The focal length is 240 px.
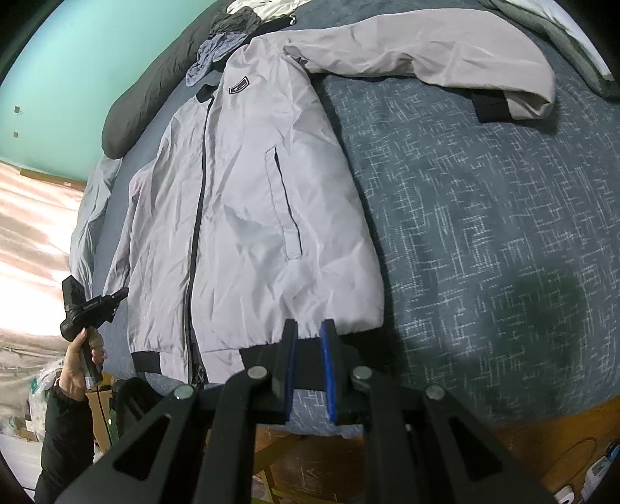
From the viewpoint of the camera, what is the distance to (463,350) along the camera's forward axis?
0.387 feet

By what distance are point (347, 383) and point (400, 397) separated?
2.0 cm

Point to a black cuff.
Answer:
(490, 107)

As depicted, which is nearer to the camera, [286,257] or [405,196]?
[405,196]

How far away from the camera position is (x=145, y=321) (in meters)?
0.340

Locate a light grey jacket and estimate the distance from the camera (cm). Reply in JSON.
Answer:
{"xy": [248, 202], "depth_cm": 25.3}

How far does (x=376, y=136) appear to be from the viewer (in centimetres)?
19.3

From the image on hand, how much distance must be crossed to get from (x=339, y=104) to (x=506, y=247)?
0.235 m

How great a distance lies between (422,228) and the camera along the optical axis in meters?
0.153

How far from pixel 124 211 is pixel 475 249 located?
97.3 centimetres

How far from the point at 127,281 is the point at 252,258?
20.64 inches

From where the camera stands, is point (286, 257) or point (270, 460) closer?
point (286, 257)

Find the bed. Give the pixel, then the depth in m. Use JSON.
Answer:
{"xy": [484, 233], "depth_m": 0.125}

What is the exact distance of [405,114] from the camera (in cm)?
18.0

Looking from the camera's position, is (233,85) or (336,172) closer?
(336,172)

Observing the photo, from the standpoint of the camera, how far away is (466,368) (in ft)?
0.373

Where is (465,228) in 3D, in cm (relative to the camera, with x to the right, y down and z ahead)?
(10.5, -2.5, 13.4)

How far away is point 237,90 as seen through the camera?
311mm

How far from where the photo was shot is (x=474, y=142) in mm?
137

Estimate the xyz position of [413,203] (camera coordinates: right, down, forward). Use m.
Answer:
(0.077, -0.047, 0.160)

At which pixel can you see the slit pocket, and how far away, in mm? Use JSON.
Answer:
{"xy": [287, 209], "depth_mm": 208}
